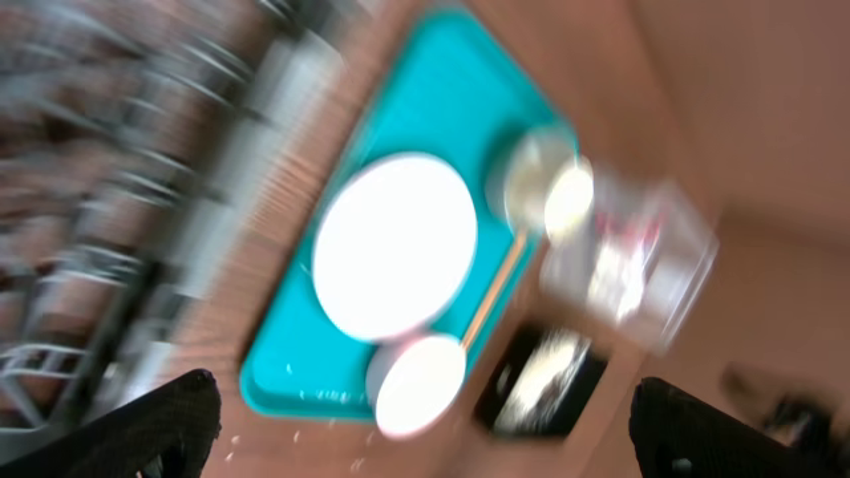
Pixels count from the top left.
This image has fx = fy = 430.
The fingertips will meet the teal tray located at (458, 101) after a gripper-frame move of 0.032 m to the right, 0.007 m up and 0.373 m forward.
